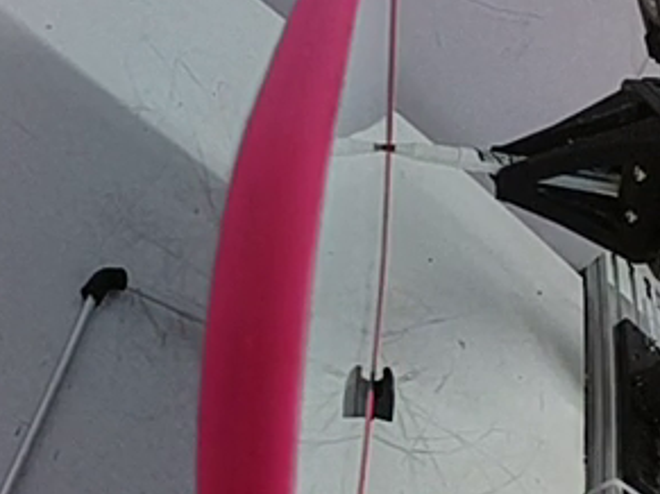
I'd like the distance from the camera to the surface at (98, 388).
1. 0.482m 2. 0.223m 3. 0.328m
3.

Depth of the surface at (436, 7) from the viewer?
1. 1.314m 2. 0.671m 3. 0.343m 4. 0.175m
2.

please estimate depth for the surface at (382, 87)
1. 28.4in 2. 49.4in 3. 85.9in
1.

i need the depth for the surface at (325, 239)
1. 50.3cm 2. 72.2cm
1.

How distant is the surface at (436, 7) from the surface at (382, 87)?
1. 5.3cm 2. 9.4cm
2.

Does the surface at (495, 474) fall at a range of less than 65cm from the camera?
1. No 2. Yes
2.

